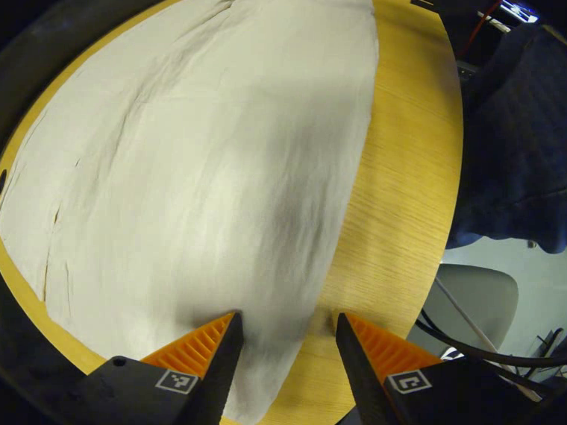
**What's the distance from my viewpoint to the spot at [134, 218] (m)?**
About 0.157m from the camera.

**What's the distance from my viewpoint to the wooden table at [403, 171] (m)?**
About 0.156m from the camera.

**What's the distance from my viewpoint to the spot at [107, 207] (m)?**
About 0.160m from the camera.

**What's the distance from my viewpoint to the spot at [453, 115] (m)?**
About 0.160m from the camera.

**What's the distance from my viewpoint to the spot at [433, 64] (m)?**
About 0.168m from the camera.

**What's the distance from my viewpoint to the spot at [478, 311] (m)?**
About 0.393m from the camera.

